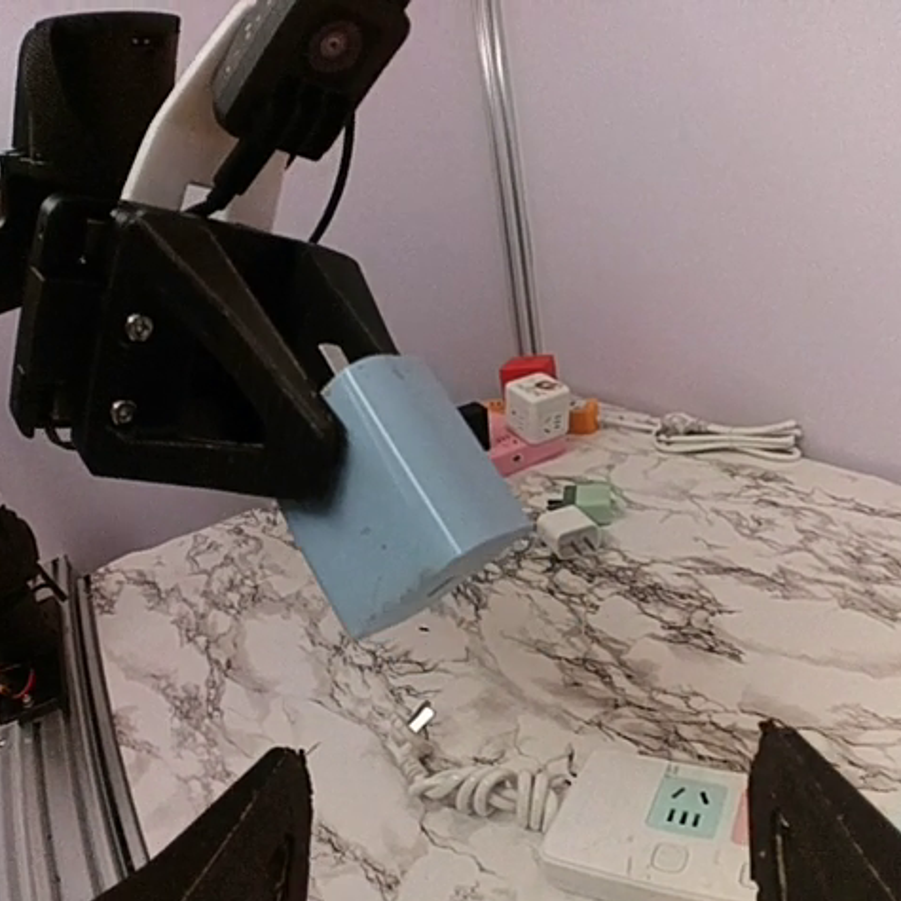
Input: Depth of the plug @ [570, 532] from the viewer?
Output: 0.557 metres
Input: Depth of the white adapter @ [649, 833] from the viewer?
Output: 0.268 metres
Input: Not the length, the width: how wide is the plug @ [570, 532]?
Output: 0.050 metres
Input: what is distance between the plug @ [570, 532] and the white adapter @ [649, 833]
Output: 0.309 metres
